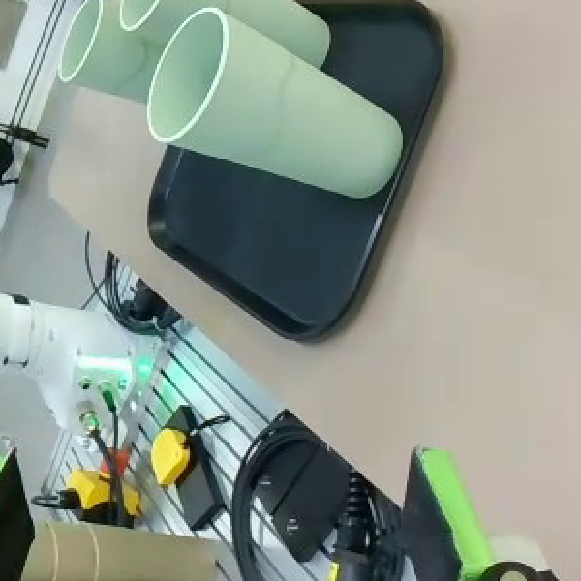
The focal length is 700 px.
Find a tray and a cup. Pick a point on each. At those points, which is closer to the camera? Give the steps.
Tray: at (287, 248), depth ≈ 54.7 cm
Cup: at (231, 95), depth ≈ 38.0 cm
Comparison: 38.0 < 54.7
Answer: cup
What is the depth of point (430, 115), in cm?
45.0
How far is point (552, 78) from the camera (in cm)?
36.9
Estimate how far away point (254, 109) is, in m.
0.39
